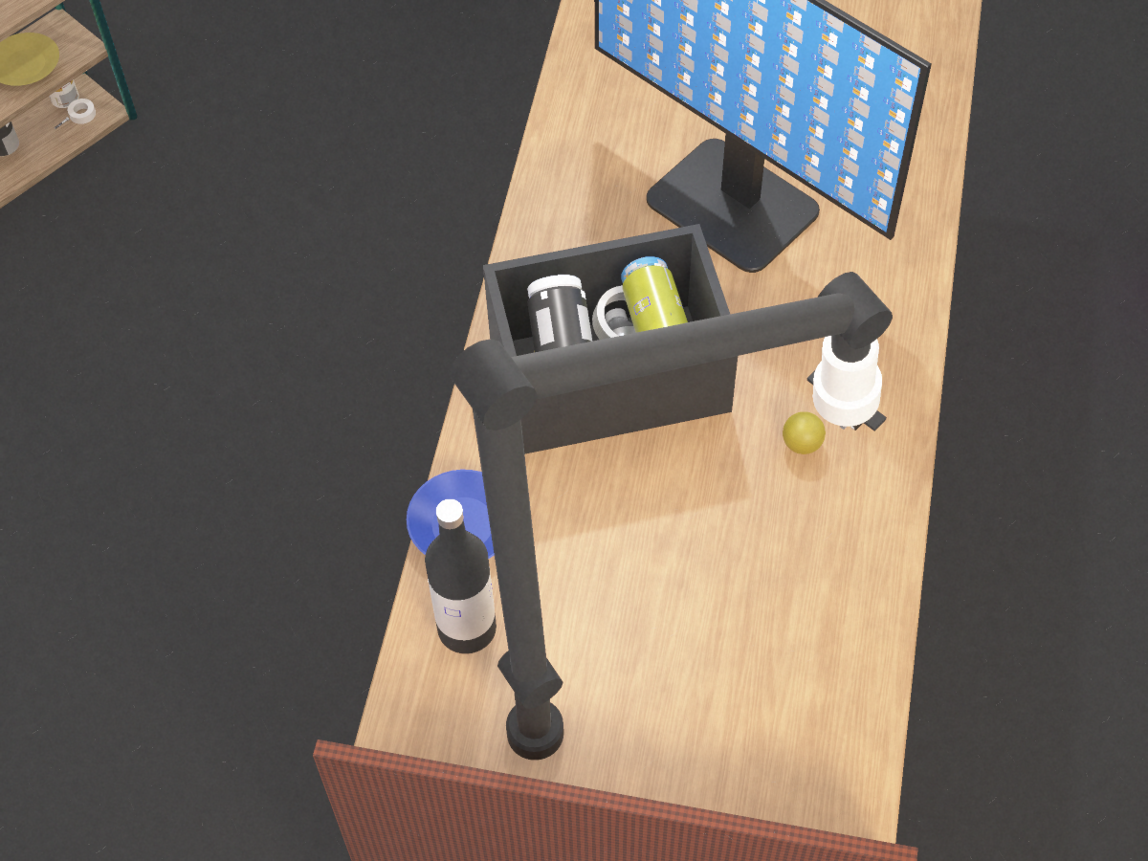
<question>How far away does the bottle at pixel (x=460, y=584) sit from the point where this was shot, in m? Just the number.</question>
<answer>2.11</answer>
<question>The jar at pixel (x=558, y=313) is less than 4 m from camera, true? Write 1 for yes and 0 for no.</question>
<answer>1</answer>
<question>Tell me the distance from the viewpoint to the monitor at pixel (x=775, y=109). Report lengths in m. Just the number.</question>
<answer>2.41</answer>
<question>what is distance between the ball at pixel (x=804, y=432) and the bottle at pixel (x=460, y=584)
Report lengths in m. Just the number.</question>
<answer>0.54</answer>
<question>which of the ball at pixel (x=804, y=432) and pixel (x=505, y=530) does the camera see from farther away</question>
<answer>ball at pixel (x=804, y=432)</answer>
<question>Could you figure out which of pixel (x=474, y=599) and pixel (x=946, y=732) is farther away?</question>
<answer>pixel (x=946, y=732)</answer>
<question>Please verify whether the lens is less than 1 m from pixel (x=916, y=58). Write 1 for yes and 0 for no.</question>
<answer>0</answer>
